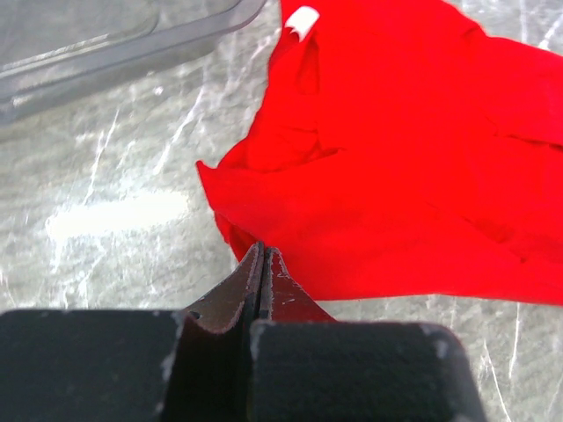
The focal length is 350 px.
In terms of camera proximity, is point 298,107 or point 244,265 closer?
point 244,265

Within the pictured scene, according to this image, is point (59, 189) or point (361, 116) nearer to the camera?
point (59, 189)

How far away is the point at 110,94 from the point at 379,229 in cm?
23.7

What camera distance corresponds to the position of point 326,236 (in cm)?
25.7

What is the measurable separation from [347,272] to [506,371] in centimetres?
23.0

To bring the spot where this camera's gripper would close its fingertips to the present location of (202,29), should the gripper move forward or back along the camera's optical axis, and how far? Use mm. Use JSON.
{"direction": "forward", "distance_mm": 50}

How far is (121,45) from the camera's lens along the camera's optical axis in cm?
19.0

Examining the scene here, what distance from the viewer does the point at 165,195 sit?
10.76 inches

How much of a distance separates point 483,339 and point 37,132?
43.3 cm

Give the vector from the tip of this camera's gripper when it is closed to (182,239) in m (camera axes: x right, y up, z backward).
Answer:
(-0.072, -0.003, -0.125)

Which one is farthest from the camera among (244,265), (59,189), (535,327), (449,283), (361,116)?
(535,327)

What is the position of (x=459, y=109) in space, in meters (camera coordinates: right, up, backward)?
(0.172, 0.099, -0.327)

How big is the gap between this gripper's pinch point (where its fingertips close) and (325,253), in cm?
11.0

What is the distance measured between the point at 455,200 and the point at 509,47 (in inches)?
6.87

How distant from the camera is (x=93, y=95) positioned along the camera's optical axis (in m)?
0.26

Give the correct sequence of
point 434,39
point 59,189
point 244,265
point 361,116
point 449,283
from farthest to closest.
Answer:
1. point 434,39
2. point 361,116
3. point 449,283
4. point 59,189
5. point 244,265

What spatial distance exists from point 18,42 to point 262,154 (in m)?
0.20

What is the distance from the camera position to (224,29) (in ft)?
0.67

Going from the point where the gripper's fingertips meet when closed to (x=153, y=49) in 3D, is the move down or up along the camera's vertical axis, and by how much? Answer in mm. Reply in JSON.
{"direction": "up", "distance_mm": 110}

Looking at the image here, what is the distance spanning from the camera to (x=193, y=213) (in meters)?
0.28

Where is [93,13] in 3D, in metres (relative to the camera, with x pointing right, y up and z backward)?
(-0.146, 0.157, -0.267)

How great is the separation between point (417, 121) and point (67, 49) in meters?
0.30

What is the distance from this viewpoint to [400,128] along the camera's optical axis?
0.31m

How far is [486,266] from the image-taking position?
11.38 inches

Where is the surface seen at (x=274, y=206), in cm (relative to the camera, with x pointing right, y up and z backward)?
(-0.4, 0.5, -26.2)

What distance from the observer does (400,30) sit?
320 millimetres

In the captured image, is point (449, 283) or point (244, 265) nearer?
point (244, 265)
